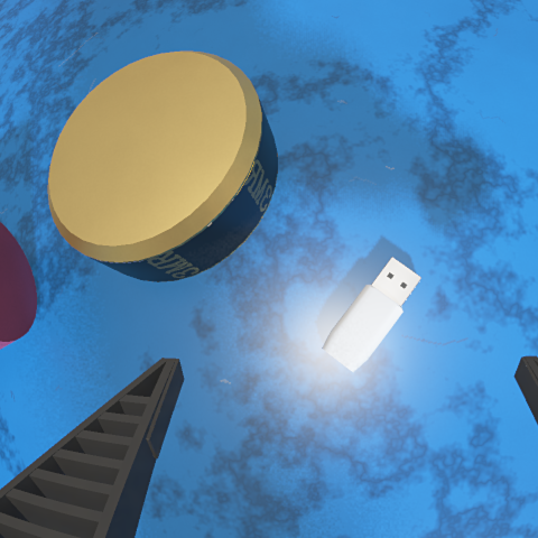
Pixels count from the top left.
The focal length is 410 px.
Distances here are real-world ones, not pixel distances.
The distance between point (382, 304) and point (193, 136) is 7.9 centimeters.
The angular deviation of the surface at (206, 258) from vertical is 0°.
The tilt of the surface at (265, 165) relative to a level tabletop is 90°.
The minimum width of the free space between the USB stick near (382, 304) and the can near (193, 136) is 4.3 centimeters.
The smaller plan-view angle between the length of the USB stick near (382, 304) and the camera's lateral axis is 50°.
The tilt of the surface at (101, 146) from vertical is 90°.
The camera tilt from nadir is 20°.
